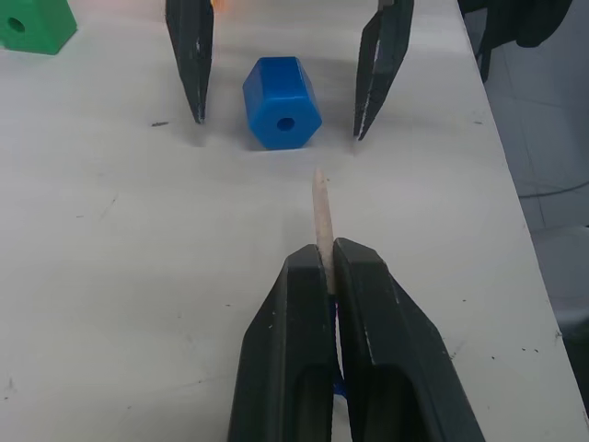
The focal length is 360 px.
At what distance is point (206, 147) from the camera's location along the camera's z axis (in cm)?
16.0

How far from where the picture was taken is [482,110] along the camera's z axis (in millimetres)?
191

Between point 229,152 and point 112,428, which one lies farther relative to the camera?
point 229,152

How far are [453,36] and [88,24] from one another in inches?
9.06

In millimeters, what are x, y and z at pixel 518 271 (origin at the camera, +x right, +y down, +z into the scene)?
(85, 20, 135)

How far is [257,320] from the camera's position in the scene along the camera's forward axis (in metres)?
0.07

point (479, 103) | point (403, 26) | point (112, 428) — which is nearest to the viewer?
point (112, 428)

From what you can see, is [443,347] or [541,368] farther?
[541,368]

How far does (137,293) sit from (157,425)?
0.04 meters

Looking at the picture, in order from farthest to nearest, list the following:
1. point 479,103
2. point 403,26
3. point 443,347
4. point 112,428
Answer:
point 479,103 > point 403,26 > point 112,428 > point 443,347

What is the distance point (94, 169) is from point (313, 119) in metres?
0.09

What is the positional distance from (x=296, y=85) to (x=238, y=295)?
8.6 cm

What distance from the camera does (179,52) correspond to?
0.470 feet

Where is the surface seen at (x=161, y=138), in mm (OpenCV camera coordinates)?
(-59, -36, 162)

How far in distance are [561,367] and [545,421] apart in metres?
0.02

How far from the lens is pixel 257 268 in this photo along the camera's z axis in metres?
0.13

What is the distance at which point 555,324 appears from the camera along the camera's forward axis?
0.12 m

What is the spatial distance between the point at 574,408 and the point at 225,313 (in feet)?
0.36

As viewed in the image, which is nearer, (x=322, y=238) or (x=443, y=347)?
(x=443, y=347)

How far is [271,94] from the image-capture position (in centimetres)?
14.2

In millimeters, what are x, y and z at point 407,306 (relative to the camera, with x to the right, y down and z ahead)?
(21, 16, 68)

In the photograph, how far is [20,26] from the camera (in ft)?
0.62

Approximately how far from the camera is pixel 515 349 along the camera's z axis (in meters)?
0.12
